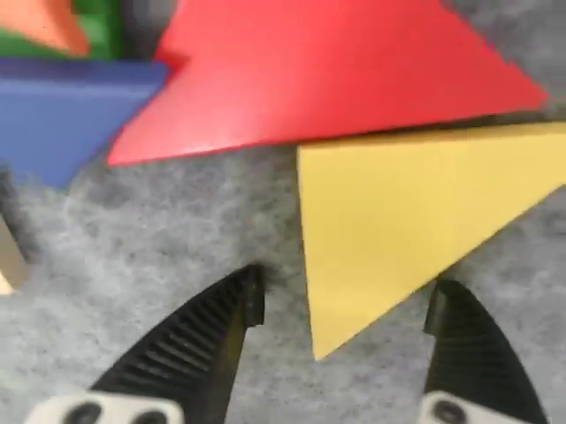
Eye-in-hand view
Verify: the spot at pixel (x=17, y=313) has smaller depth from the camera than the yellow triangle @ (x=398, y=212).
Answer: no
Does the gap between the lens and the violet-blue triangle @ (x=62, y=106) exceed 0.04 m?
Answer: yes
Please verify whether the lens is less than 0.06 m from the red triangle @ (x=336, y=71).
Answer: no
Please compute the straight-line distance between the red triangle @ (x=336, y=71) and the yellow triangle @ (x=398, y=212).
Answer: 0.033 m
What's the z-distance of the spot at pixel (x=415, y=87) from the camera?
Answer: 0.080 m
does the spot at pixel (x=467, y=176) exceed 0.05 m in distance from the camera
Answer: yes
what's the real distance the violet-blue triangle @ (x=62, y=106) to the spot at pixel (x=467, y=176)
Answer: 0.082 m
